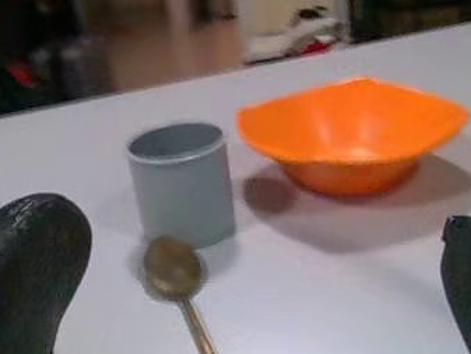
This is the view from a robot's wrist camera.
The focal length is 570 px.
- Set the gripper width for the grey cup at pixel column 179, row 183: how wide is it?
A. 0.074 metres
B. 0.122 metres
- A
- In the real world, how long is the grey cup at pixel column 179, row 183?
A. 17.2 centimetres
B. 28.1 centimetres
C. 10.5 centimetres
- C
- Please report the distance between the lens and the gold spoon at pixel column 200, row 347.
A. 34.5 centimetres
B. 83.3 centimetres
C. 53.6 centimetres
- A
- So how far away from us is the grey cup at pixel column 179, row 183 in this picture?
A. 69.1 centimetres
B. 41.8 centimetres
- B
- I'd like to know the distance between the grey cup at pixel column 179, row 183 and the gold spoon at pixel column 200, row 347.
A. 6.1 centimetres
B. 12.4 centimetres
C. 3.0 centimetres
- B
